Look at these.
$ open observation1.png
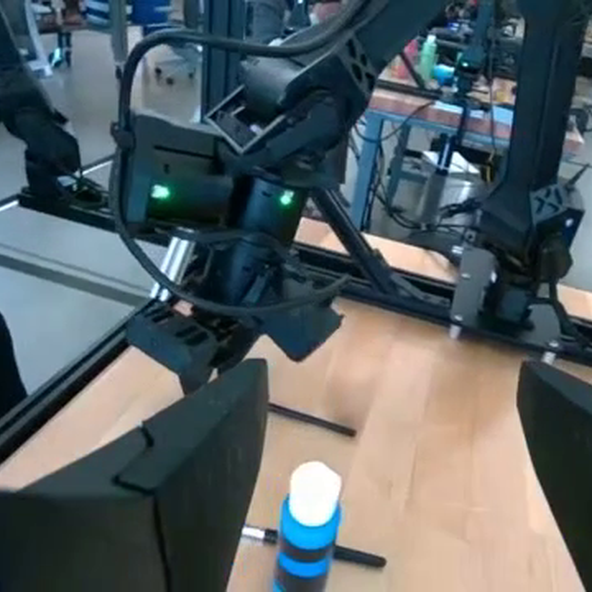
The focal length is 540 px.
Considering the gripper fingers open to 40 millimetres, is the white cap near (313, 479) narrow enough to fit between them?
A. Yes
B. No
A
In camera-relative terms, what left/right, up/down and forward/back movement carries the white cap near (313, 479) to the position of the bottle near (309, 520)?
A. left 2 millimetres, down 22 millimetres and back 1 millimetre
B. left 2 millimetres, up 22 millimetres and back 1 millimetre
A
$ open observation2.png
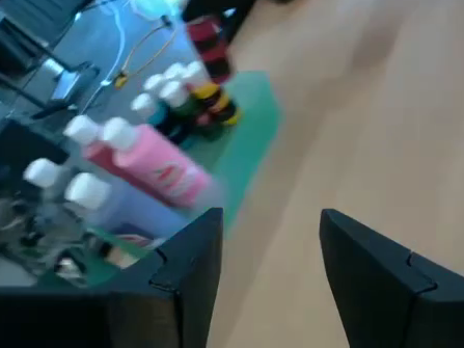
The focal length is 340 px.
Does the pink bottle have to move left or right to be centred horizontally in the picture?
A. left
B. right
B
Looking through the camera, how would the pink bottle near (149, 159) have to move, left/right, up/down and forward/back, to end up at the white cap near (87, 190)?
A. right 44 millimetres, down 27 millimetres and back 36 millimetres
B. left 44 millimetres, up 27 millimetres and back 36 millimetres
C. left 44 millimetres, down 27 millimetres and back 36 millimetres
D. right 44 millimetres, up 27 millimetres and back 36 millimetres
C
